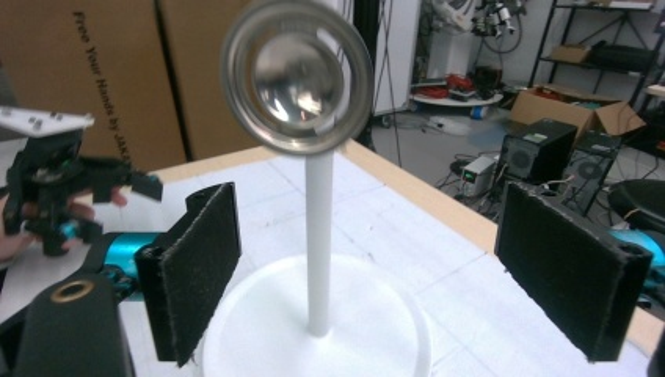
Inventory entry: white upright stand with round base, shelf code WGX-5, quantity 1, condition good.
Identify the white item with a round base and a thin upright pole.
It is a white stand with a vertical post.

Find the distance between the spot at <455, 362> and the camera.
30.6 centimeters

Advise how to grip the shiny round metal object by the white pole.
Close the jaws gently on its rim and lift it away slowly so the stand does not tip over.

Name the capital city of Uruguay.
Montevideo

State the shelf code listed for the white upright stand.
The shelf code is WGX-5.

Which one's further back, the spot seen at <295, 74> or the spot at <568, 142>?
The spot at <568, 142>

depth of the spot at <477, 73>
311.6 centimeters

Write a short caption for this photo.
A robot gripper faces a shiny round metal object at a white stand in a cluttered workshop.

